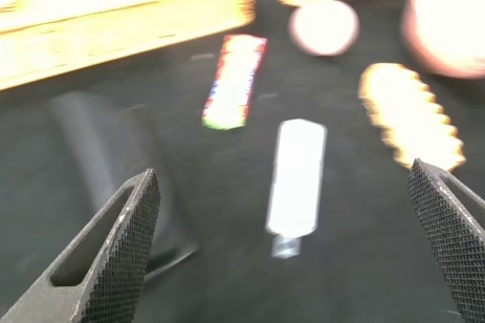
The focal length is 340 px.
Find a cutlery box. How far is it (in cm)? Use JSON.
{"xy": [296, 175], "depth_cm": 33.4}
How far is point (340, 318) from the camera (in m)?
0.289
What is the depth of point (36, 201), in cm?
28.0
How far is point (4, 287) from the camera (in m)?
0.247
